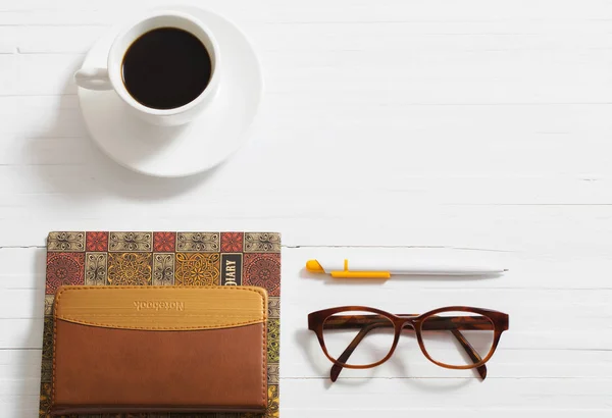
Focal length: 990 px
the pen near (x=394, y=269) long side:
0.144 m.
the pen near (x=394, y=269) grasp width:
0.009 m.
the white ceramic coffee cup near (x=117, y=59) width, estimated:
0.076 m.
real distance the eyeglasses near (x=386, y=328) to the white ceramic coffee cup near (x=117, y=59):
0.267 m.
